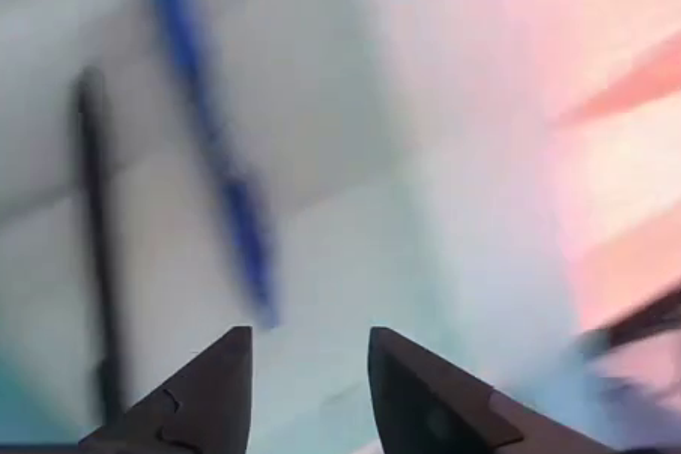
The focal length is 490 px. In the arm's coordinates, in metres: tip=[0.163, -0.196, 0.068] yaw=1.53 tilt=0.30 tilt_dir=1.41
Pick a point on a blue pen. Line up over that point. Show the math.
Blue pen: at (235, 187)
Spot straight below the gripper: (234, 237)
Error right in the image ≈ 0.001 m
Error up in the image ≈ 0.019 m
Image right, in the arm's axes = (cos(yaw), sin(yaw)) = (cos(1.53), sin(1.53)) = (0.041, 0.999)
Image up, in the arm's axes = (-sin(yaw), cos(yaw)) = (-0.999, 0.041)
Move = error right × image right + error up × image up = 0.001 × (0.041, 0.999) + 0.019 × (-0.999, 0.041) = (-0.019, 0.002) m
New position = tip + move = (0.163, -0.196) + (-0.019, 0.002) = (0.144, -0.194) m
Length of the move = √((-0.019)² + 0.002²) = 0.019 m
Already lined up (within 0.02 m)? 0.019 < 0.02, so yes
